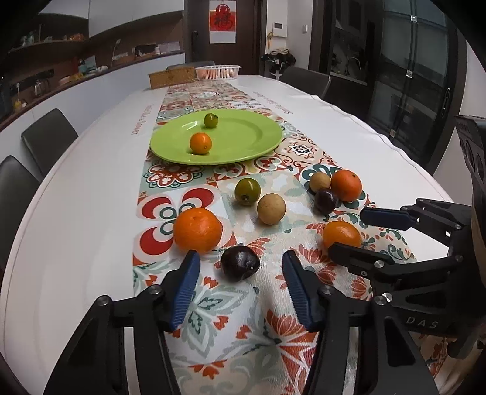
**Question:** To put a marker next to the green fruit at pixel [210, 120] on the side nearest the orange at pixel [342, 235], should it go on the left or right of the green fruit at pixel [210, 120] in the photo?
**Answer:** right

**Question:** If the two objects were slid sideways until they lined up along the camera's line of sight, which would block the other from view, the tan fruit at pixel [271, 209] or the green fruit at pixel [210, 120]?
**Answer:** the tan fruit

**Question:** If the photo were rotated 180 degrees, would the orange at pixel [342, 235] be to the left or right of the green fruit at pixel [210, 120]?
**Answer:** left

